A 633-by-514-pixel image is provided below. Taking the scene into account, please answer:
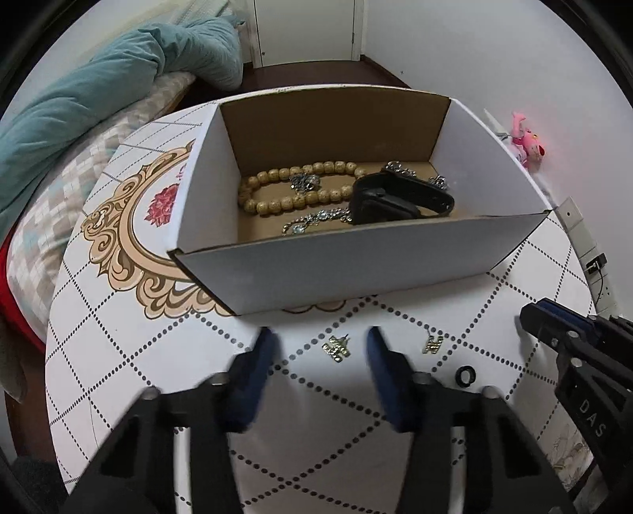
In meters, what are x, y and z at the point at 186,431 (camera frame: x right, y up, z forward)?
(-0.076, -0.093, 0.101)

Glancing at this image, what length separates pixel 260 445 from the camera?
0.330 ft

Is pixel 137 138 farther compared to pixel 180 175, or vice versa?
pixel 137 138

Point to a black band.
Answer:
(395, 197)

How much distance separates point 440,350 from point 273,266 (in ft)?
0.345

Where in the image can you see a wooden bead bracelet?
[285,189]

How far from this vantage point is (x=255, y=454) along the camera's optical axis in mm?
98

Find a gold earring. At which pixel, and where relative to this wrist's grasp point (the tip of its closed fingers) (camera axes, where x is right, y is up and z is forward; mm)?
(336,348), offset (10, -8, -6)

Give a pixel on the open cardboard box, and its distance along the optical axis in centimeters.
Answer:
(355, 261), 9.4 centimeters

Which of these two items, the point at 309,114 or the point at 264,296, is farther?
the point at 309,114

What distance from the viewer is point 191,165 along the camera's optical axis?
9.0 cm

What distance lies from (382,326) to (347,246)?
67 mm

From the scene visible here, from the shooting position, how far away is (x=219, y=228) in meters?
0.118

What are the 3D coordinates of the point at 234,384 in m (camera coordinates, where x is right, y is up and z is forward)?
(-0.029, -0.040, 0.074)

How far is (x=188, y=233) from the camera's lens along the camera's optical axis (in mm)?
81

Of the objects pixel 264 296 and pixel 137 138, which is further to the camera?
pixel 137 138

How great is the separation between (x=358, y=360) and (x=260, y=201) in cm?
12.5

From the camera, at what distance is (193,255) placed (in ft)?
0.239

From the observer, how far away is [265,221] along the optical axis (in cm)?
16.1

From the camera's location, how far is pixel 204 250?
0.237ft

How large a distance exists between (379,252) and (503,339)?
4.60 inches
